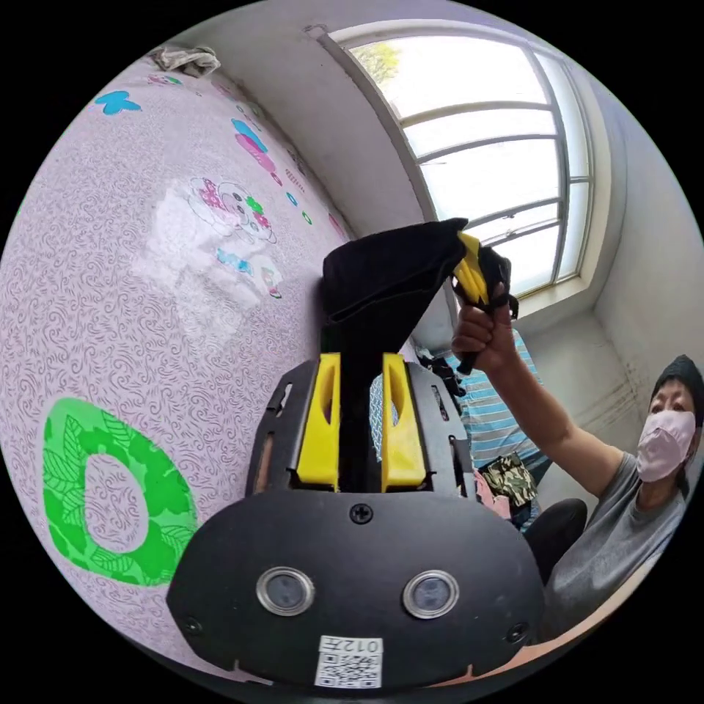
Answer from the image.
[request] Who's farther from the camera here, the spot at [441, 303] or the spot at [478, 196]?
[reply] The spot at [441, 303]
[request] So how far away from us is the spot at [435, 306] in this picture?
[reply] 168.3 cm
[request] Would you say the spot at [254, 196] sits under 12 cm away from the camera?
[reply] No
[request] How far from the camera would you say the spot at [367, 229] is?
[reply] 112.7 cm
[request] Along the viewing direction, how far away is the spot at [216, 284]?
[reply] 17.6 cm
[request] Please determine how far apart the spot at [478, 196] and the spot at [216, 284] are.
[reply] 174.1 cm
[request] Let me know the depth of the spot at [243, 323].
[reply] 19.7 cm
